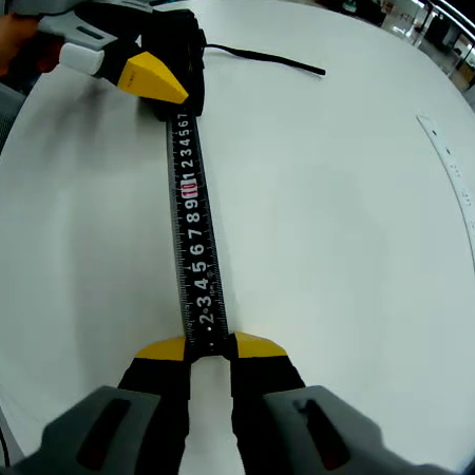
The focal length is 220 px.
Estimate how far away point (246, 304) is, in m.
0.128
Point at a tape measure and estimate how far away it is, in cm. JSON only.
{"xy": [202, 299], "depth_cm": 11.5}
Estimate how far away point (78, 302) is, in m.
0.131
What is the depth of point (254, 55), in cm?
19.3
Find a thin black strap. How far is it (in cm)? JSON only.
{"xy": [248, 54], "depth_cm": 19.4}
